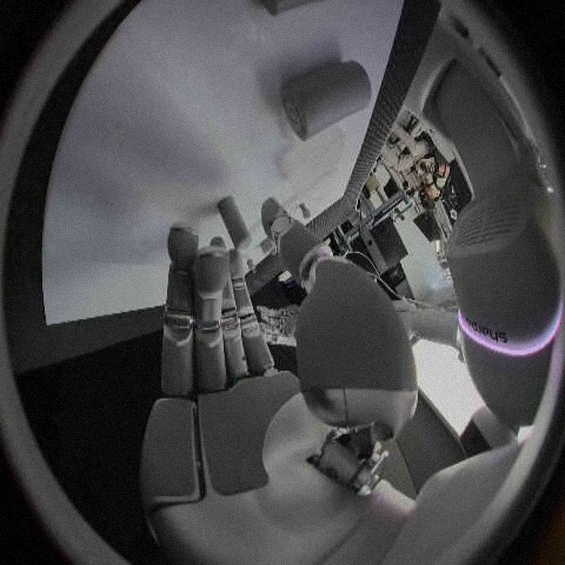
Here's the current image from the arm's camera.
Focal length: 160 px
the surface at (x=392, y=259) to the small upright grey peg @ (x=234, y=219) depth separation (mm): 878
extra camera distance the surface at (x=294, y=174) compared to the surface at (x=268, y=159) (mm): 42
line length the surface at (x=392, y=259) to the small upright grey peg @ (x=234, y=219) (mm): 1259
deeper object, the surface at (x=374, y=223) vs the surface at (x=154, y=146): surface at (x=374, y=223)
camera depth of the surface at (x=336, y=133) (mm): 139
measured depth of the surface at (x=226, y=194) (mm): 137
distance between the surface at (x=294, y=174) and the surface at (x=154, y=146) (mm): 148
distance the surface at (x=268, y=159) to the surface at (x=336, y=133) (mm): 83
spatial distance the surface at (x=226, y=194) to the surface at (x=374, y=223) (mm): 1331
